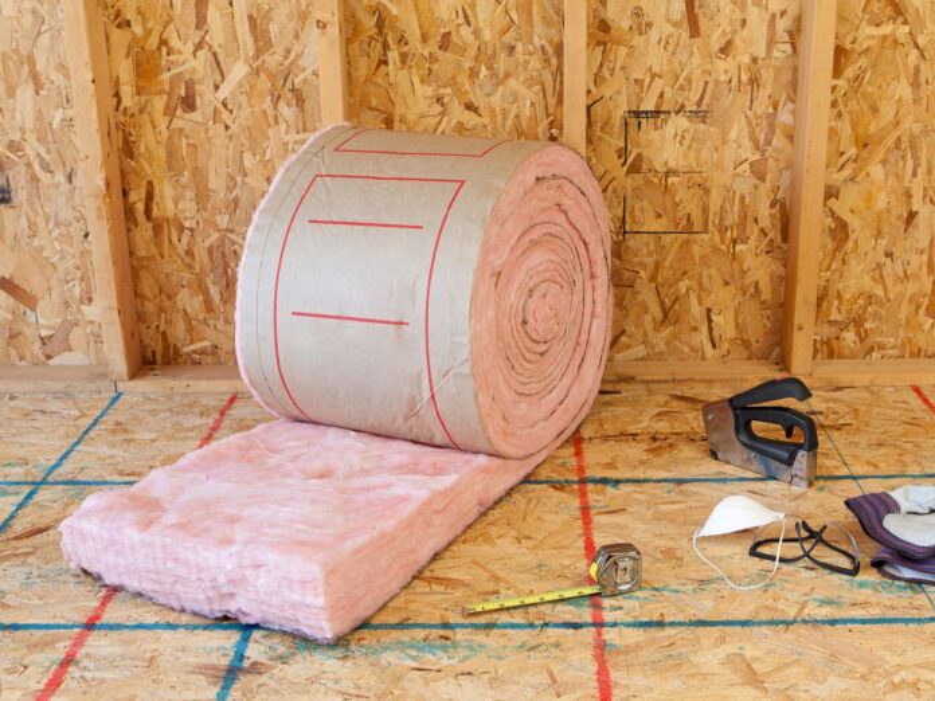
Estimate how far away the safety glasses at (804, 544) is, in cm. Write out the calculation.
Endpoints: (751, 543), (860, 563)
True size ≈ 23.2 cm
Apparent size = √((860 − 751)² + (563 − 543)²) = 111 px
Focal length ≈ 1090 px
Distance = focal length × true size ÷ apparent size = 1090 × 23.2 ÷ 111 = 227.8 cm
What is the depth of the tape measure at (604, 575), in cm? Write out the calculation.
Endpoints: (465, 608), (640, 585)
True size ≈ 34.1 cm
Apparent size = √((640 − 465)² + (608 − 585)²) = 177 px
Distance = focal length × true size ÷ apparent size = 1090 × 34.1 ÷ 177 = 210.0 cm
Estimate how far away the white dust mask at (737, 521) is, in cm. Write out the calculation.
Endpoints: (738, 494), (738, 591)
True size ≈ 20.2 cm
Apparent size = 591 − 494 = 97 px
Distance = focal length × true size ÷ apparent size = 1090 × 20.2 ÷ 97 = 227.0 cm
